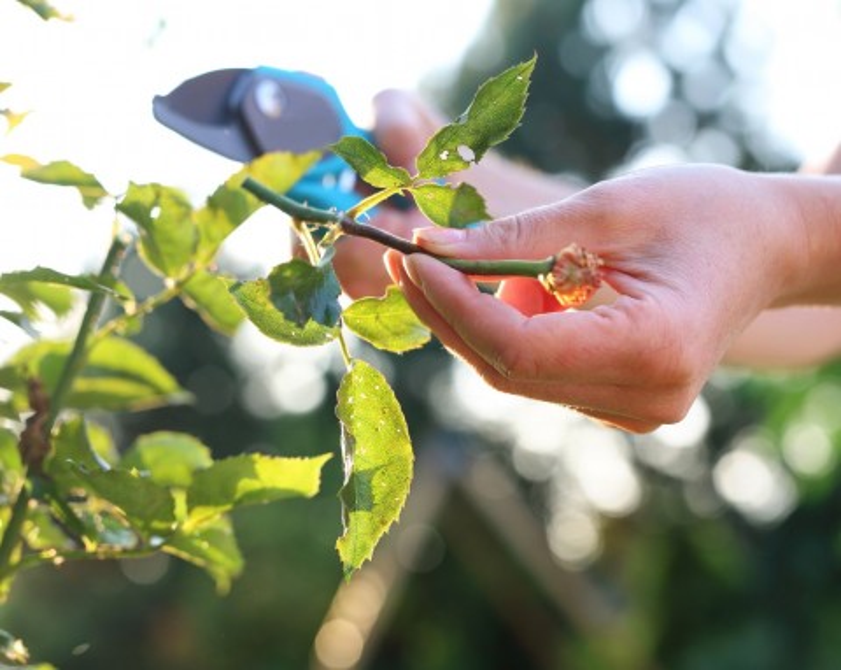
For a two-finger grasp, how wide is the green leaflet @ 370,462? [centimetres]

2.1

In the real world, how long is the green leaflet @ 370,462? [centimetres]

6.3

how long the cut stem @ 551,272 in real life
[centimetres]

11.3

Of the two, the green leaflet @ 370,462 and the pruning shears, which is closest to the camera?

green leaflet

